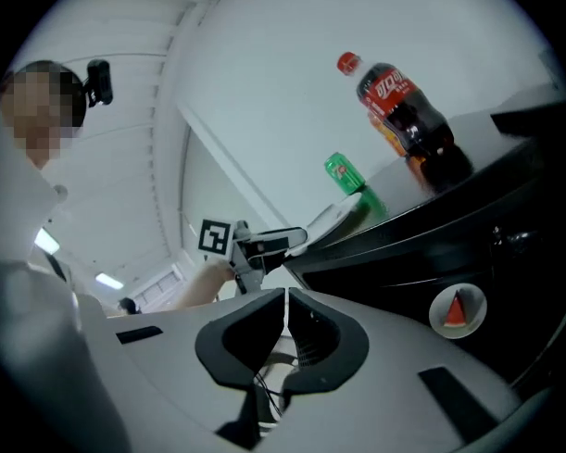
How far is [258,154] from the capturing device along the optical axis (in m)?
0.62

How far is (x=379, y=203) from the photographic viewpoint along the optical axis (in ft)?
0.45

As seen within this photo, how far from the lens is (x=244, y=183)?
73.7 centimetres

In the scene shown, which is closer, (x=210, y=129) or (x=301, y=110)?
(x=301, y=110)

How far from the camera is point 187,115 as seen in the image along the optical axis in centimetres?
78.4

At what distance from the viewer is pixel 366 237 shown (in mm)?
113

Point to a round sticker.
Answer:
[458, 308]

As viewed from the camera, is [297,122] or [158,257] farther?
[158,257]

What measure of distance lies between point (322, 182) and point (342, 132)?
0.19 meters

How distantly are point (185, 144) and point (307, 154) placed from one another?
1591 mm

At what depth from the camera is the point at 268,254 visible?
9.48 inches

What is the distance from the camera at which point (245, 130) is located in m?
0.60

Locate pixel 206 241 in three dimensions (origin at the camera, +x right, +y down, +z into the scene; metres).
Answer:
(-0.125, 0.025, 0.212)

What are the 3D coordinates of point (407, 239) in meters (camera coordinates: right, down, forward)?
(0.094, 0.011, 0.085)

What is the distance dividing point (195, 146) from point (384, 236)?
165.1 centimetres

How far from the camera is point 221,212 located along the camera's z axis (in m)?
1.31

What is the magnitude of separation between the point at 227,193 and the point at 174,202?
160.8 cm

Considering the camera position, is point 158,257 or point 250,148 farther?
point 158,257
